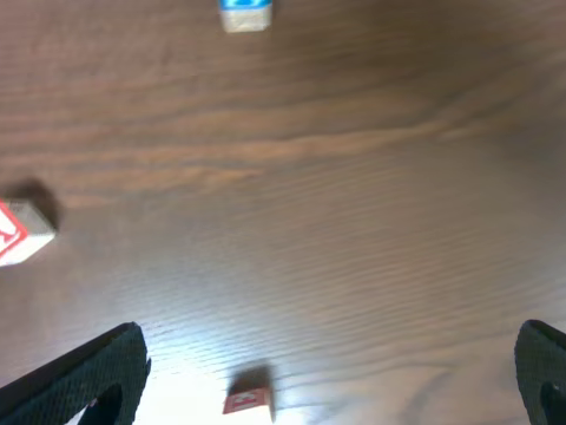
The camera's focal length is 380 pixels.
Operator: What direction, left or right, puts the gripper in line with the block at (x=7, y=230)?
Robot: Left, as far as I can tell.
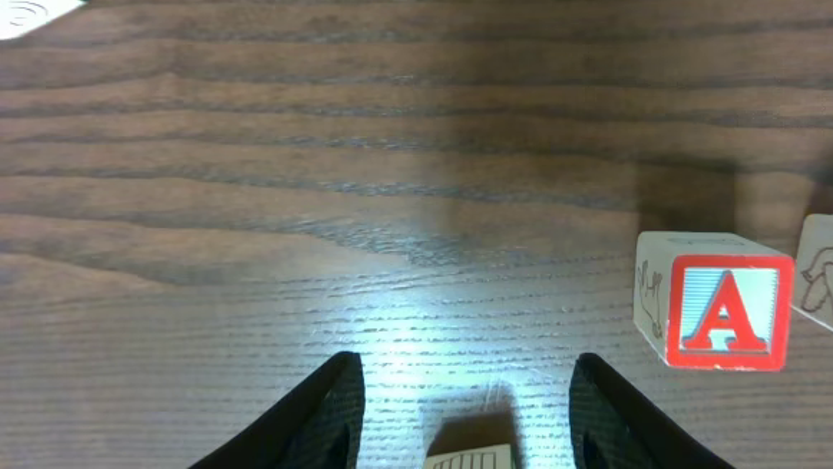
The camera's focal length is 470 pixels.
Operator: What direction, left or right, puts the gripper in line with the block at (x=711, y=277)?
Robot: Right, as far as I can tell.
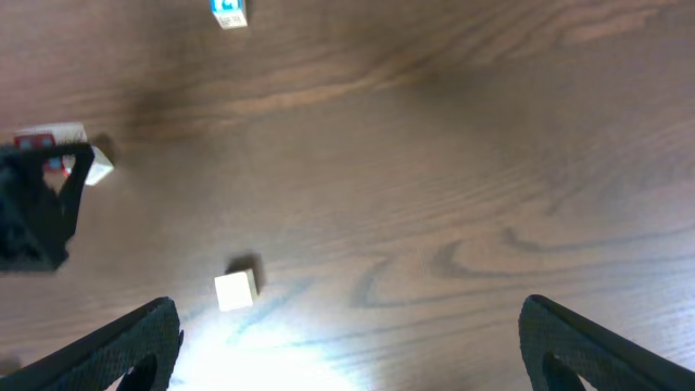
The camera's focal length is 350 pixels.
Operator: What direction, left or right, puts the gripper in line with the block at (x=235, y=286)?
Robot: Left, as far as I can tell.
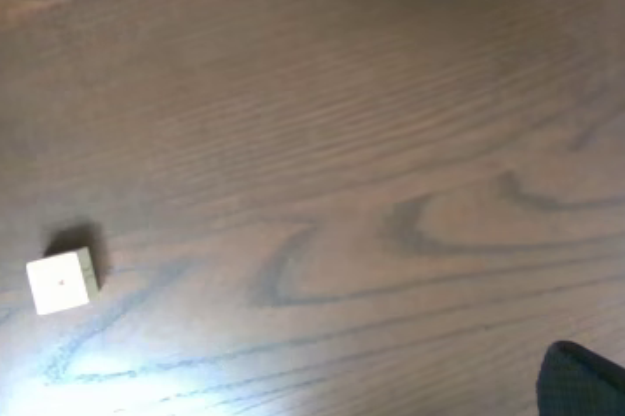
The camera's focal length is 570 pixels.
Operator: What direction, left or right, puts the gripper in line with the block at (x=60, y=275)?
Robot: Left, as far as I can tell.
